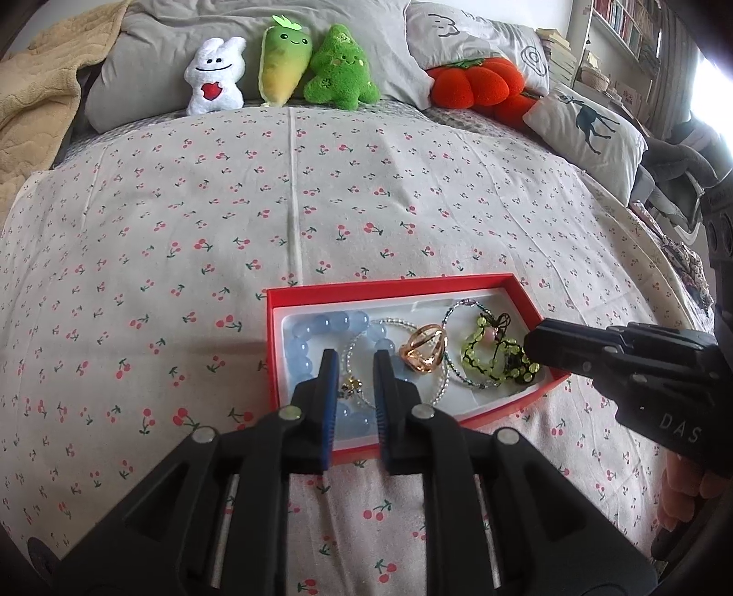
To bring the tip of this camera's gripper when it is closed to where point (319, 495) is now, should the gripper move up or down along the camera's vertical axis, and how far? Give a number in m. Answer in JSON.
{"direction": "down", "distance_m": 0.082}

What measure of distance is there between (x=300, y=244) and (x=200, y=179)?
16.3 centimetres

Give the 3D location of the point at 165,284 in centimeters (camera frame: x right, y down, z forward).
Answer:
(-15.6, -0.4, 19.5)

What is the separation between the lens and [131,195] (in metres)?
0.25

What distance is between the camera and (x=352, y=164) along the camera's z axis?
32.5 cm

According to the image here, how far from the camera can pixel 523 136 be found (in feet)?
2.04

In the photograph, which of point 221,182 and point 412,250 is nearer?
point 412,250

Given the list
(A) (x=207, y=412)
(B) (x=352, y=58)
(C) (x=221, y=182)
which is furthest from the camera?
(B) (x=352, y=58)

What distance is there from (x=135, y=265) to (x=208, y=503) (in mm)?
237

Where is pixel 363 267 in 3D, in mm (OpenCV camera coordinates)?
(8, -18, 240)

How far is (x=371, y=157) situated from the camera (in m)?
0.33

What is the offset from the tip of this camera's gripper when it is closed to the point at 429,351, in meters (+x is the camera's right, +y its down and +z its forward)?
(0.044, 0.002, 0.027)

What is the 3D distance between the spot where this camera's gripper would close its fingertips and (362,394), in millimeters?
22

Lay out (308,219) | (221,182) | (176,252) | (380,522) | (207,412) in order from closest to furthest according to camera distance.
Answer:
(380,522) → (207,412) → (176,252) → (308,219) → (221,182)

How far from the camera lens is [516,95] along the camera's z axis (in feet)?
1.92

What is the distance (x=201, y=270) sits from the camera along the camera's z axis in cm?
20.8

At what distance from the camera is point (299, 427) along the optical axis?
0.237 feet

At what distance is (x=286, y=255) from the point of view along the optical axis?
23.1cm

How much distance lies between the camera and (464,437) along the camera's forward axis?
2.78 inches

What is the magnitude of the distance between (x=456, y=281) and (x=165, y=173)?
0.34 m

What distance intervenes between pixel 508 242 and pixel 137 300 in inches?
15.02

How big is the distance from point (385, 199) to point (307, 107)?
0.34 metres

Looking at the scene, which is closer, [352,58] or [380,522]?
[380,522]

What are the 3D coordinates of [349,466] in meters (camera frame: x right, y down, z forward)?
(-0.003, 0.105, 0.143)

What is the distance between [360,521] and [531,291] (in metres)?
0.26

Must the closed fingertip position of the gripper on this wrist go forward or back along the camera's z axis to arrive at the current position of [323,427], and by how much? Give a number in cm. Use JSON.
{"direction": "back", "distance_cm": 5.8}

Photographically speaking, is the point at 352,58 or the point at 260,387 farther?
the point at 352,58
